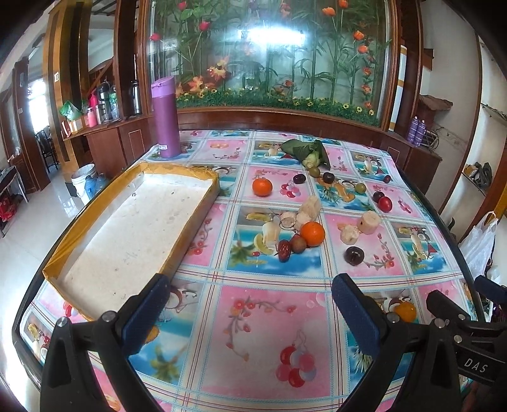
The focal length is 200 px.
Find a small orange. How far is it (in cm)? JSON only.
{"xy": [312, 232], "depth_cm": 24.9}
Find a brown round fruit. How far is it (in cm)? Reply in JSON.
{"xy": [298, 243], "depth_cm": 24.4}
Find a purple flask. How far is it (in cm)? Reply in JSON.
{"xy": [164, 87], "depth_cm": 35.4}
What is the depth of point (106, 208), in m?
0.279
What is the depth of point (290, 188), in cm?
37.0
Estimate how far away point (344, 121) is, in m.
1.096
